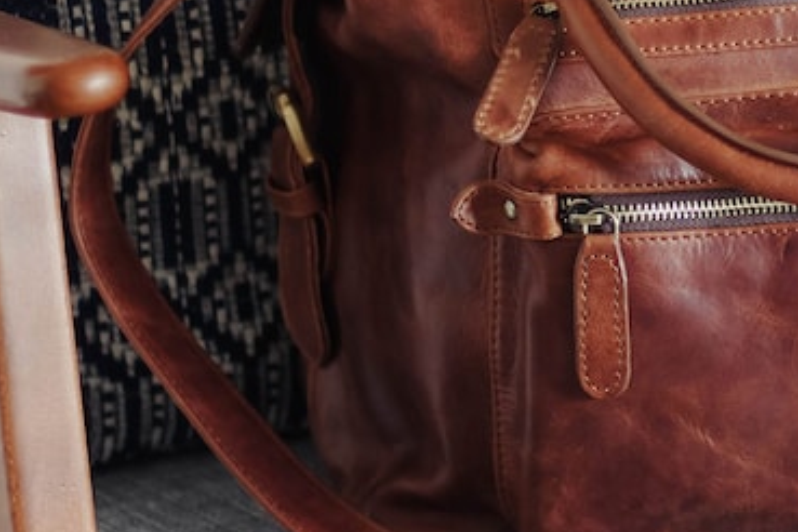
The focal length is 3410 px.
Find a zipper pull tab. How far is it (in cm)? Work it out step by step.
Position in the image: (600, 303)
Edges: (593, 204), (606, 396)
Size in the image = sqrt((606 - 593)^2 + (396 - 204)^2) = 192 px
Physical size: about 7.0 cm
Distance = focal length * physical size / size in the image = 3410 * 7.0 / 192 = 124.3 cm
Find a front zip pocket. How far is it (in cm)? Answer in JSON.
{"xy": [786, 215], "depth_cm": 125.3}
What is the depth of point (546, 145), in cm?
124.1
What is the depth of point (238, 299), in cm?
142.6
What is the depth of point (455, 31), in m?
1.264
